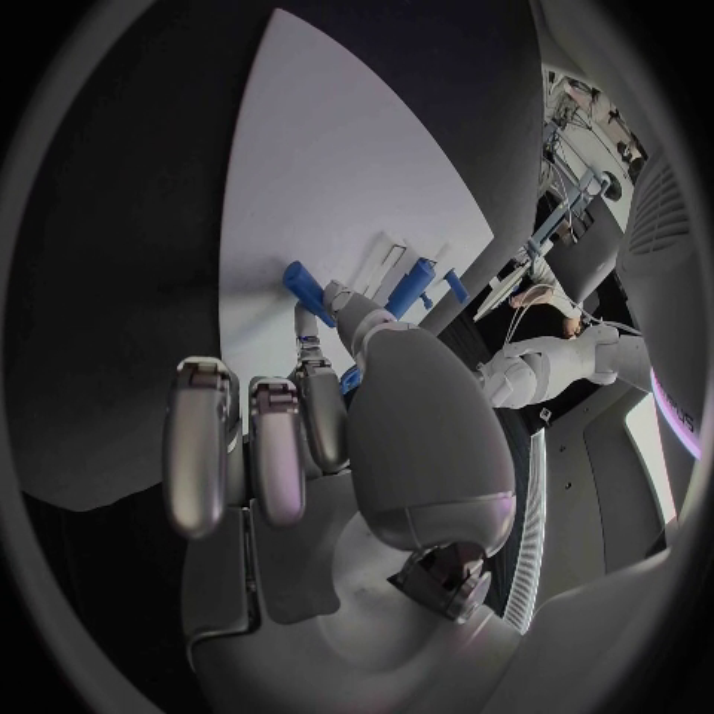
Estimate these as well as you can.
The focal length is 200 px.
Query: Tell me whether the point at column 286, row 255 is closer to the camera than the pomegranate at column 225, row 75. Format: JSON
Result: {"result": null}
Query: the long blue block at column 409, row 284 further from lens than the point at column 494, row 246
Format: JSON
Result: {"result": false}
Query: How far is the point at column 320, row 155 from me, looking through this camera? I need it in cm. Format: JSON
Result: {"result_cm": 7.5}
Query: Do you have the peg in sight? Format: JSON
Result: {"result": true}
